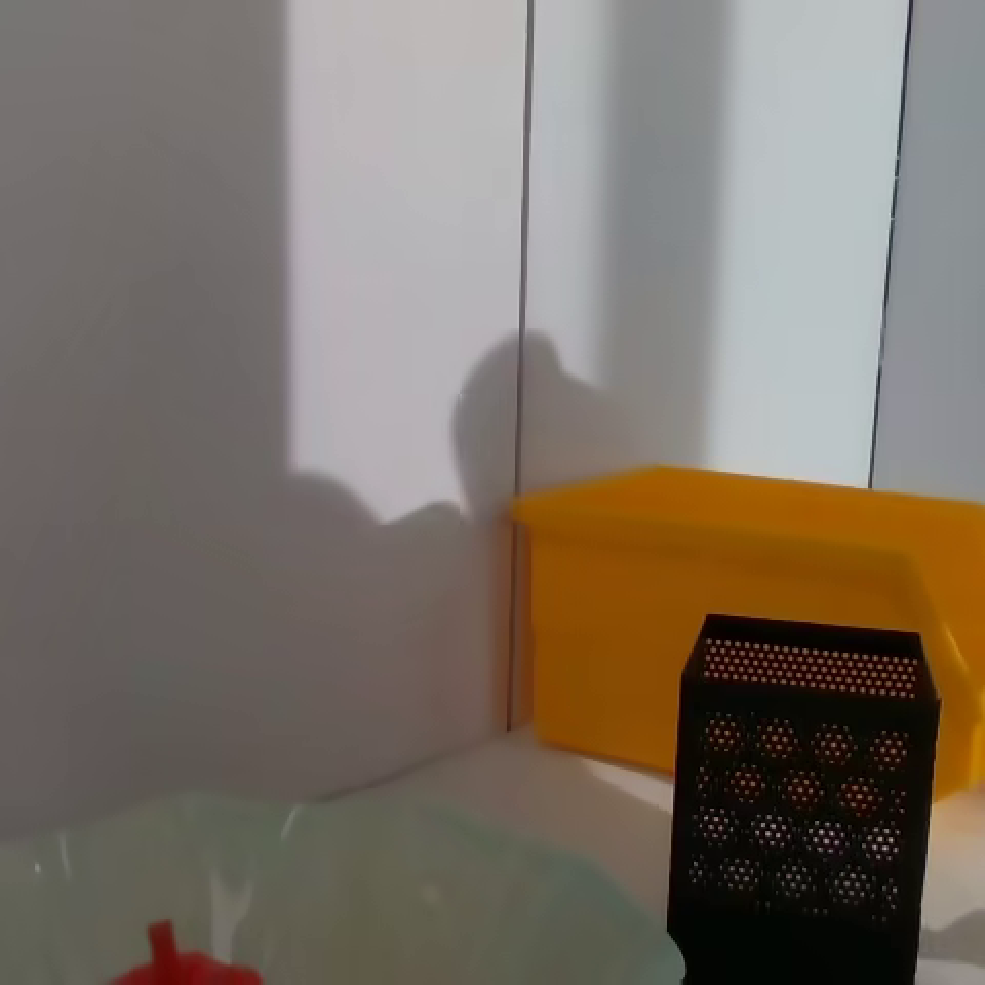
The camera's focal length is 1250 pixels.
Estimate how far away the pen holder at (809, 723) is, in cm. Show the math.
True size ≈ 7.0 cm
Opposite edges: (676, 798), (928, 812)
Size in pixels = √((928 - 676)² + (812 - 798)²) = 252 px
Depth = focal length × true size / size in pixels = 1250 × 7.0 / 252 = 34.7 cm
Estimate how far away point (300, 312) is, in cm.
46.6
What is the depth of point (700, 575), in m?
0.523
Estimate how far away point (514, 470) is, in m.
0.582
